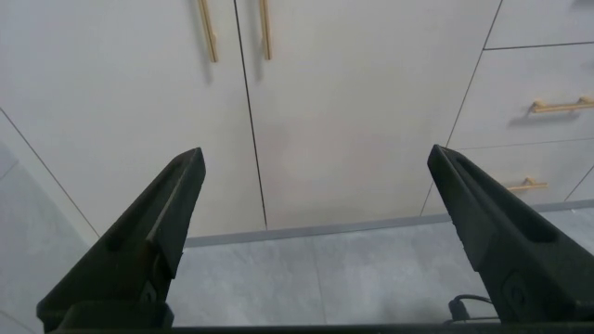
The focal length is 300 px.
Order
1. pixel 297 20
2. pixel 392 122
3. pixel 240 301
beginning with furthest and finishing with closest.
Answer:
pixel 240 301 → pixel 392 122 → pixel 297 20

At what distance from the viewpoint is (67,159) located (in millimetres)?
553

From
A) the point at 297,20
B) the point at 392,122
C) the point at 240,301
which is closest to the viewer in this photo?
the point at 297,20

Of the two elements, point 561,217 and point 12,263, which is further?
point 561,217

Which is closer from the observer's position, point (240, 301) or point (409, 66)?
point (409, 66)

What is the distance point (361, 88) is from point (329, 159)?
16.8 cm

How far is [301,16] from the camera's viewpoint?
0.440 m

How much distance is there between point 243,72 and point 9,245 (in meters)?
0.499

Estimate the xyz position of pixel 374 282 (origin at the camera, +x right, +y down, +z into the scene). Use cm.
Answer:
(20.8, 30.6, 81.8)

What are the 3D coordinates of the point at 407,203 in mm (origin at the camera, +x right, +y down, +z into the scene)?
(289, 88, 793)

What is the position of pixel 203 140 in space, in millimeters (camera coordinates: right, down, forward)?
(-175, -55, 563)

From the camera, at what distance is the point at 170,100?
1.642ft

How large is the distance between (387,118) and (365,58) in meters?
0.138

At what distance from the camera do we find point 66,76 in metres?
0.452

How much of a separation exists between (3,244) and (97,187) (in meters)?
0.167

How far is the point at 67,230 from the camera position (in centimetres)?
64.5

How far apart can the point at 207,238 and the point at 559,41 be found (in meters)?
0.862

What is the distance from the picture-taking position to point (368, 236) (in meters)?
0.899

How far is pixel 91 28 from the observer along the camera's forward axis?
41.3 cm

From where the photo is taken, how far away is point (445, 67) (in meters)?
0.530

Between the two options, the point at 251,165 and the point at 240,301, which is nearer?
the point at 251,165

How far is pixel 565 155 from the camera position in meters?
0.745

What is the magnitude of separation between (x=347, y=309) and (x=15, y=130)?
0.786 m
